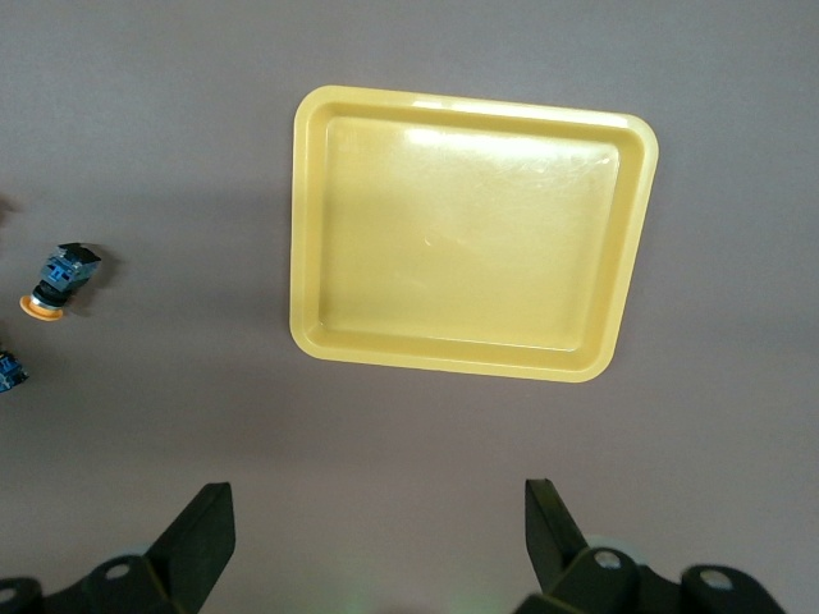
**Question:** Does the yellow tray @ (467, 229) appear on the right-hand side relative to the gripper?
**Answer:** Yes

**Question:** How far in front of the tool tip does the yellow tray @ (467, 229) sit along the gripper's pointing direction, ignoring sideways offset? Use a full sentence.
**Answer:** In the gripper's forward direction, the gap from the tips to the yellow tray @ (467, 229) measures 0.346 meters.

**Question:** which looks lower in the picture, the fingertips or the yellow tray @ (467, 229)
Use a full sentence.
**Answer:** The fingertips are lower in the picture.

